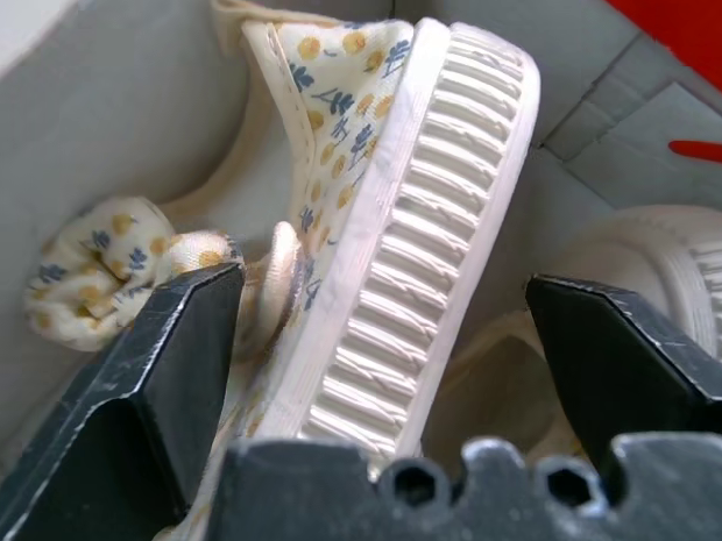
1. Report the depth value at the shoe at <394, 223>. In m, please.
0.078 m
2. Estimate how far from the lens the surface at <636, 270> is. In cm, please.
10.4 cm
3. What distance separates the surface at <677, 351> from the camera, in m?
0.064 m
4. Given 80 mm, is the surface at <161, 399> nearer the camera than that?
yes
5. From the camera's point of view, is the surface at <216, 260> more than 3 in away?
yes
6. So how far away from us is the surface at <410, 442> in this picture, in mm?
74 mm
